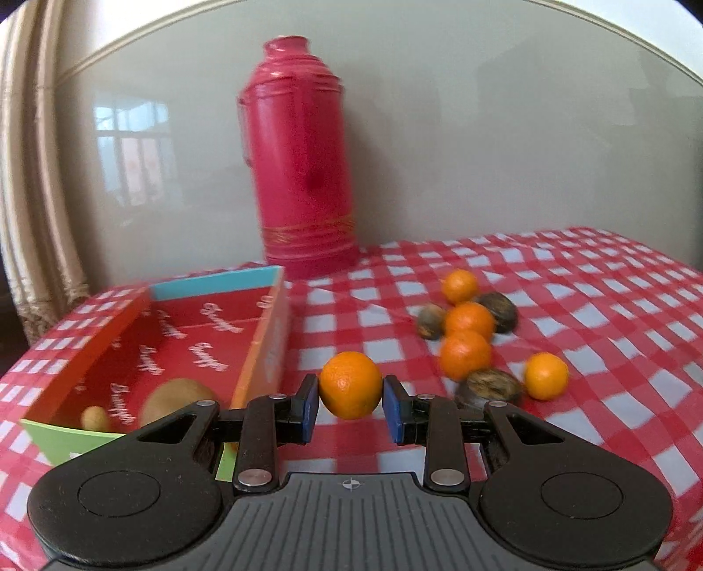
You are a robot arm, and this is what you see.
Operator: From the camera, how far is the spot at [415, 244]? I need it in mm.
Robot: It's about 547 millimeters away.
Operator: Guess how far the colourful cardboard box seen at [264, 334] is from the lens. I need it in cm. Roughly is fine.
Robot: Around 22 centimeters.
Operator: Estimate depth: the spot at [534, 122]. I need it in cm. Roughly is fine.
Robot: About 50 centimeters.
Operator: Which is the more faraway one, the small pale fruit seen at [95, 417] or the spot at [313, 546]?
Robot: The small pale fruit seen at [95, 417], by depth.
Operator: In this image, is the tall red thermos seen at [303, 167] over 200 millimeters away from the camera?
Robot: yes
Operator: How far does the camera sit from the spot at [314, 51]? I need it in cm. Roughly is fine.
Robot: Maybe 45 centimeters.
